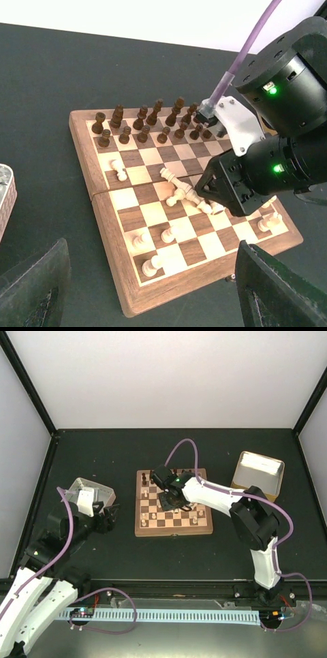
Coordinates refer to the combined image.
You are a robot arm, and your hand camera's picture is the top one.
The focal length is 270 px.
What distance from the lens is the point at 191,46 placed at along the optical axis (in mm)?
701

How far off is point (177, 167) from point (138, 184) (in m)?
0.073

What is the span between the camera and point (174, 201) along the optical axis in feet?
1.157

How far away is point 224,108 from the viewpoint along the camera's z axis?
29.6cm

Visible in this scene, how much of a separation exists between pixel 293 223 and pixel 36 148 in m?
0.401

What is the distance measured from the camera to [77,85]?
0.467 m

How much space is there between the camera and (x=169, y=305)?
0.309 meters

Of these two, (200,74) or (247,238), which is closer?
(247,238)

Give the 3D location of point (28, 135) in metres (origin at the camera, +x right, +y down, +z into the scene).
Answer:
(-0.193, -0.039, 0.372)

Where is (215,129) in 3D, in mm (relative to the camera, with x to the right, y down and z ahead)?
(58, -38, 301)

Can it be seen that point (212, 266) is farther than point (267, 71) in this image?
Yes

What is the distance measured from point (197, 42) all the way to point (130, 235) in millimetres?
614

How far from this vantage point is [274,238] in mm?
391

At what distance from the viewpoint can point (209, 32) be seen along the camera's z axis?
0.726 metres

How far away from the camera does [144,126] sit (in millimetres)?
392

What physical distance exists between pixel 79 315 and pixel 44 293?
236 millimetres

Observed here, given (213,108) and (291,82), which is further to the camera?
(213,108)
